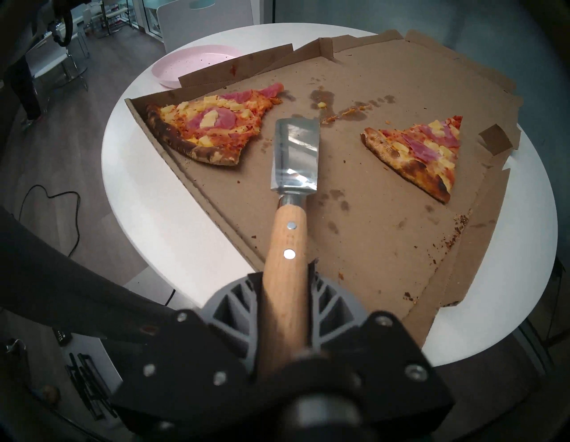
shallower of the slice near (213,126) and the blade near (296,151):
The blade
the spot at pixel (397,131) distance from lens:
29.0 cm
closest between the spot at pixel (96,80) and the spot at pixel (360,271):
The spot at pixel (360,271)
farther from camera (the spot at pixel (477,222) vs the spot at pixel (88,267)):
The spot at pixel (88,267)
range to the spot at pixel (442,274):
18.4 cm
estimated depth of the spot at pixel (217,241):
20.7 cm
